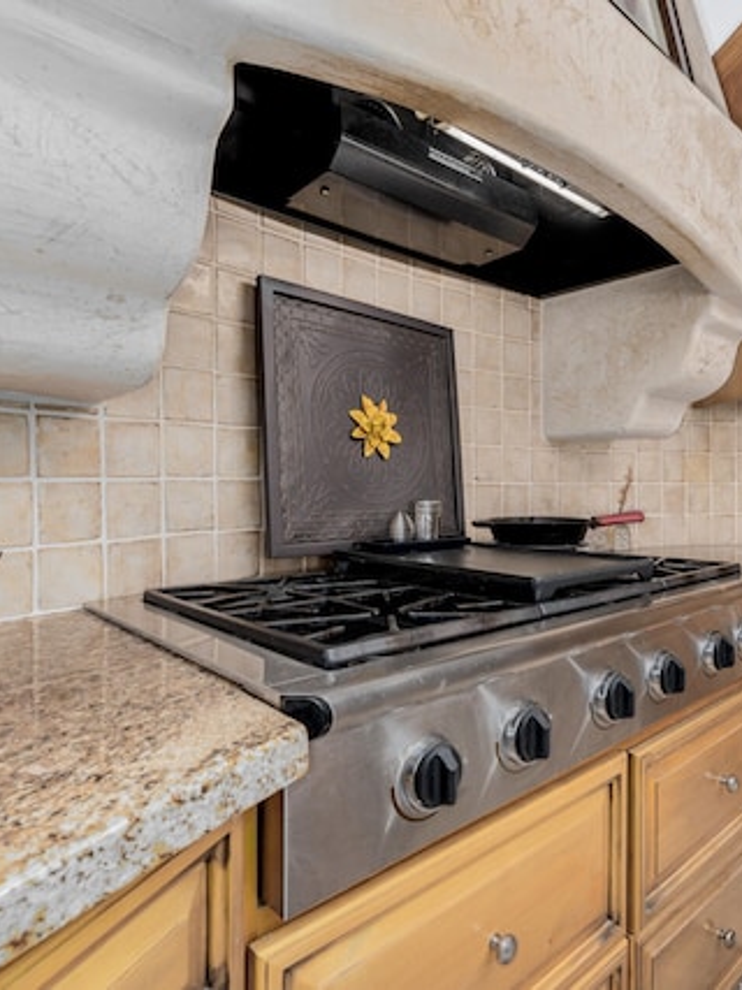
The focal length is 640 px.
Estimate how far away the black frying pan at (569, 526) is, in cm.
147.9
